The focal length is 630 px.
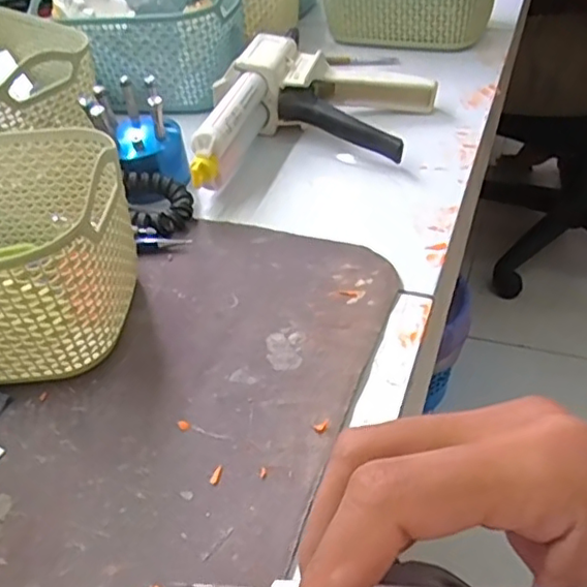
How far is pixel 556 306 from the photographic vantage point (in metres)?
1.392

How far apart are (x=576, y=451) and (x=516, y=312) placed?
1312 millimetres

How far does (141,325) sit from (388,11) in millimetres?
396

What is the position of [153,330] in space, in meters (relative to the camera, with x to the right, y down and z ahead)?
(-0.075, 0.020, 0.336)

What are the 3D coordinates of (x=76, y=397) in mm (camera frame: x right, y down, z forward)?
(-105, 50, 305)

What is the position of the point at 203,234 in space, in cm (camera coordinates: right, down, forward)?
(-5.7, -3.8, 39.8)

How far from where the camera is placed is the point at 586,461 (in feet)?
0.461

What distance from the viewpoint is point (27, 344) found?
28.7cm

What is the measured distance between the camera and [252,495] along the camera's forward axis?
0.843ft

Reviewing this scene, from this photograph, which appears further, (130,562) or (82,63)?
(82,63)

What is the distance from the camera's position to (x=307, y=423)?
281 millimetres

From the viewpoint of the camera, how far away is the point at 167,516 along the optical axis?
9.97 inches

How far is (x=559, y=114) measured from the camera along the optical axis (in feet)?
3.880

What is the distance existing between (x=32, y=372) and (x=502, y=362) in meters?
1.163

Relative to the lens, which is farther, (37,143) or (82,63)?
(82,63)

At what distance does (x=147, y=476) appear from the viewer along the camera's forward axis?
0.876ft

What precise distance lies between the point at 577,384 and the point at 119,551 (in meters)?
1.250

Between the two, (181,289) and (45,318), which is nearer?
(45,318)

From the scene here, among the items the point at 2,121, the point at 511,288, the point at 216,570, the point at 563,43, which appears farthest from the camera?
the point at 511,288

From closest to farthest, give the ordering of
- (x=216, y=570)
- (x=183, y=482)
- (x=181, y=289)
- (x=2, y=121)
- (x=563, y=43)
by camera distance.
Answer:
(x=216, y=570) < (x=183, y=482) < (x=181, y=289) < (x=2, y=121) < (x=563, y=43)

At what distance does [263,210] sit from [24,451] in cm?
21.4

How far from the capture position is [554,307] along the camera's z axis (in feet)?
4.552

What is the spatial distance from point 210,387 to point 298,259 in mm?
103
